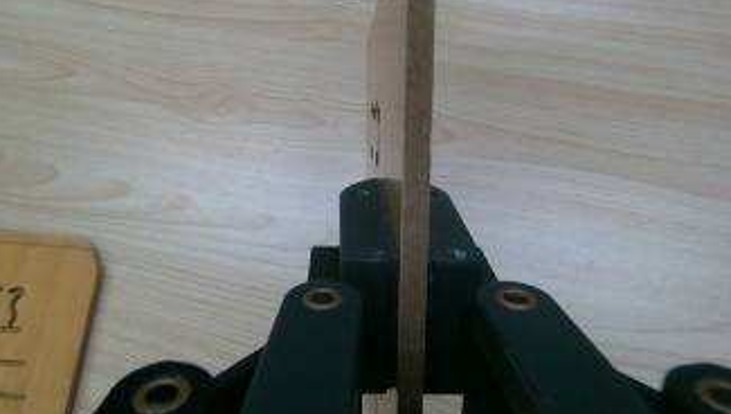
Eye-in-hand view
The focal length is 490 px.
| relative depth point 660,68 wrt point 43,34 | -5.8 centimeters |
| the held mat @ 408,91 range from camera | 7.1 centimeters |
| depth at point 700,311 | 21.2 centimeters |
